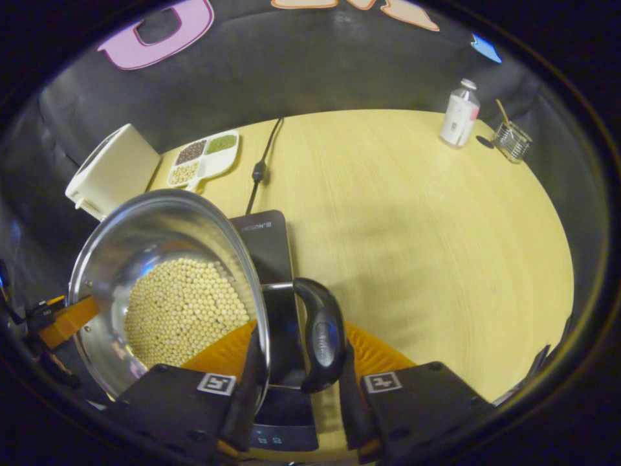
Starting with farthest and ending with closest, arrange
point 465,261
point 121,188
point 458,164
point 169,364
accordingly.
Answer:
1. point 458,164
2. point 121,188
3. point 465,261
4. point 169,364

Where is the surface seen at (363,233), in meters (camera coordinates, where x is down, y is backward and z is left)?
(0.001, -0.261, -0.069)

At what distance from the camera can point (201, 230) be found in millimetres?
173

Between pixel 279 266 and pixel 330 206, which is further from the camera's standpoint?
pixel 330 206

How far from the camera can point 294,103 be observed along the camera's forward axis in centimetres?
38.3

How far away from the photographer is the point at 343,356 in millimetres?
91

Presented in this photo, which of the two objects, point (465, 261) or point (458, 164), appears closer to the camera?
point (465, 261)

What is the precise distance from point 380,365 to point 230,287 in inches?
6.29

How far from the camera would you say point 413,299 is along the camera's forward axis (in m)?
0.214

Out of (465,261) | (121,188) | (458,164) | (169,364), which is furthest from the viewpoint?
(458,164)

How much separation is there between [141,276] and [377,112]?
58.6 cm

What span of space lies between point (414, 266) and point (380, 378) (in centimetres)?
20.0

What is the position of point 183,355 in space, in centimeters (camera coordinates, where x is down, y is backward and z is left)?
(14.2, -14.6, 12.7)

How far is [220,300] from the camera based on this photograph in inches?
7.16

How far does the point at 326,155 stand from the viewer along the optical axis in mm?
337

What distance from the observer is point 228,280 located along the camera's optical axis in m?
0.192

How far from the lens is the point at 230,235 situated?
0.136 meters

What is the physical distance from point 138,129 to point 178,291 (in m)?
0.431

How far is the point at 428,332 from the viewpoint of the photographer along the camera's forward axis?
19.2 cm

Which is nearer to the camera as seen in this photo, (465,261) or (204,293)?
(204,293)

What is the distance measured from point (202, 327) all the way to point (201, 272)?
2.68 inches

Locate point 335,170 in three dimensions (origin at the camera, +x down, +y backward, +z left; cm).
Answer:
(-11.3, -31.8, -4.1)

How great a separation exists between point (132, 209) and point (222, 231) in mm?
132
